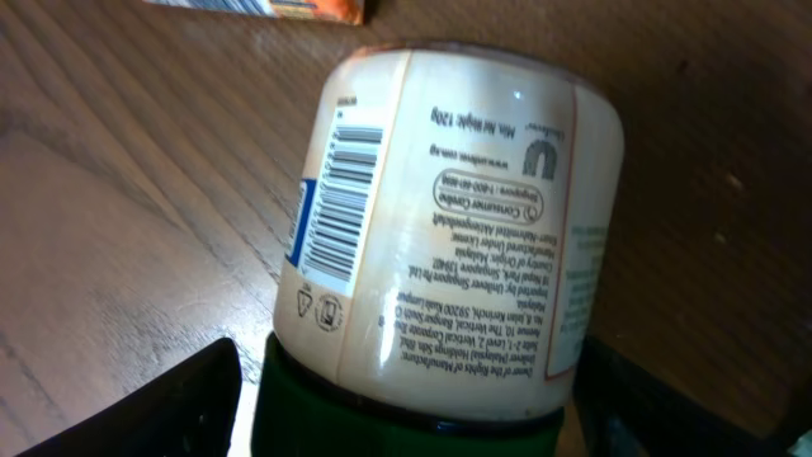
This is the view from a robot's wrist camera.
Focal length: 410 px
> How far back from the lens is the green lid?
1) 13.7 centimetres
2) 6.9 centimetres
2
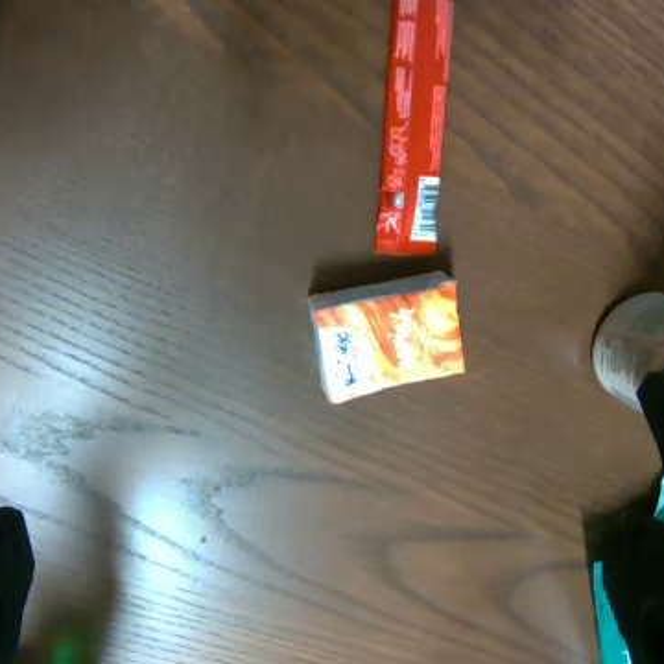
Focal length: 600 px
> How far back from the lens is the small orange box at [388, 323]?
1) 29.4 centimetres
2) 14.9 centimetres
1
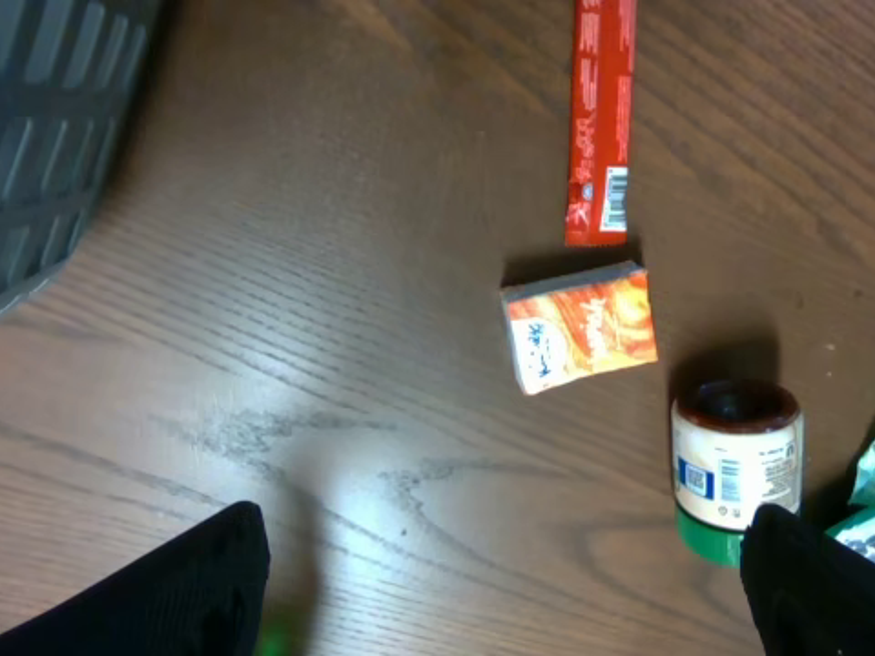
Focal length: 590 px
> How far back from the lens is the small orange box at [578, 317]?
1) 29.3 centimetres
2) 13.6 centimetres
1
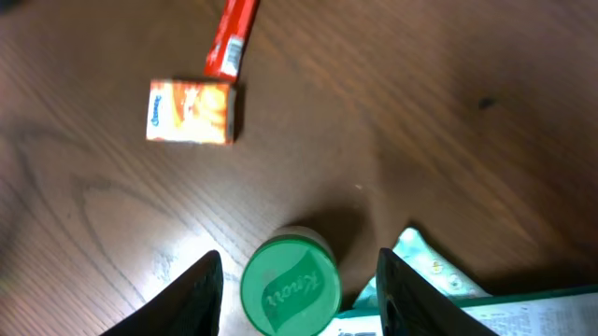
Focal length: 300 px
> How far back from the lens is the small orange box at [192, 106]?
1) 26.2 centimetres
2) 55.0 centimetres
1
